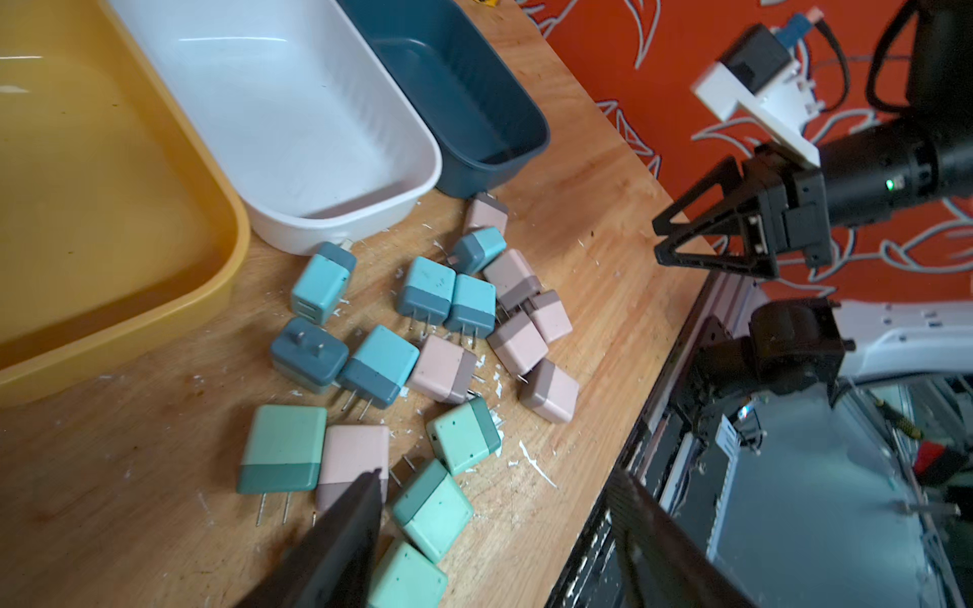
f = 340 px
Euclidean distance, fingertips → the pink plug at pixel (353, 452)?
Approximately 15.7 centimeters.
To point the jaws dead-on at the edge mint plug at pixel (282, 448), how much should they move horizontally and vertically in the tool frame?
Shift 12.4 centimeters left and 7.9 centimeters down.
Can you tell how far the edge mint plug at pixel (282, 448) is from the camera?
Its depth is about 20.2 centimeters.
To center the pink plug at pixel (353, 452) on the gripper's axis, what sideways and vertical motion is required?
Shift 8.8 centimeters left and 9.4 centimeters down.
